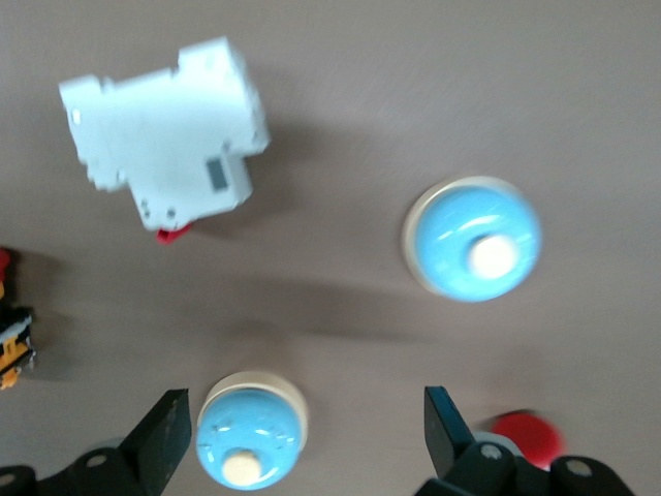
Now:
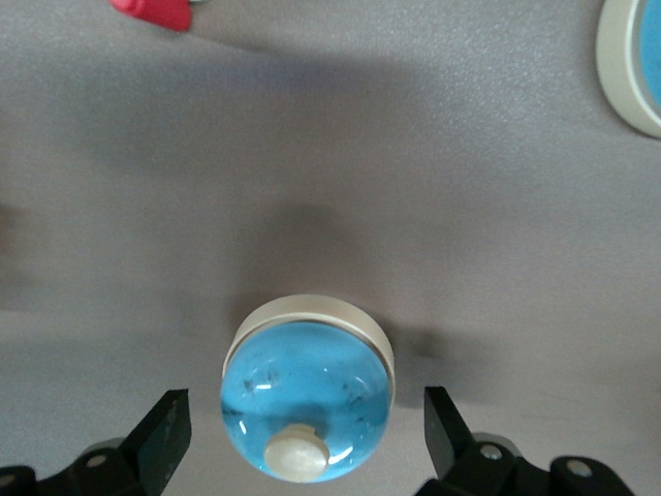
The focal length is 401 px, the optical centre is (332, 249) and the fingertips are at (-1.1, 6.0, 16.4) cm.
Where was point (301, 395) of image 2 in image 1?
[246, 434]
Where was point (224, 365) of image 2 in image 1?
[201, 413]
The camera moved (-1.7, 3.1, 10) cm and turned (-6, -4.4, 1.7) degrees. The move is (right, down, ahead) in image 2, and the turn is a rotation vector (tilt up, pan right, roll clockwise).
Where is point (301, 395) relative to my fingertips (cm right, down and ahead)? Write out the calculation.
In image 1: (246, 434)
Lens distortion: small, but there's too little parallax to triangulate reliably
Estimated depth ≈ 12.0 cm
Right of the camera = (x − centre x) × depth / focal length = (301 − 332) × 12.0 / 401 = -0.9 cm
Down from the camera = (y − centre y) × depth / focal length = (395 − 249) × 12.0 / 401 = 4.4 cm
Offset = (right, down, depth) − fingertips = (-0.9, 4.4, 12.0) − (-1.1, 6.0, 16.4) = (0.2, -1.6, -4.4) cm
Would the fingertips close on that exact spot? no
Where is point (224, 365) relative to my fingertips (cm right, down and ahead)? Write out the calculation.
In image 1: (201, 413)
Lens distortion: small, but there's too little parallax to triangulate reliably
Estimated depth ≈ 14.5 cm
Right of the camera = (x − centre x) × depth / focal length = (224 − 332) × 14.5 / 401 = -3.9 cm
Down from the camera = (y − centre y) × depth / focal length = (365 − 249) × 14.5 / 401 = 4.2 cm
Offset = (right, down, depth) − fingertips = (-3.9, 4.2, 14.5) − (-1.1, 6.0, 16.4) = (-2.8, -1.8, -1.9) cm
Would the fingertips close on that exact spot? no
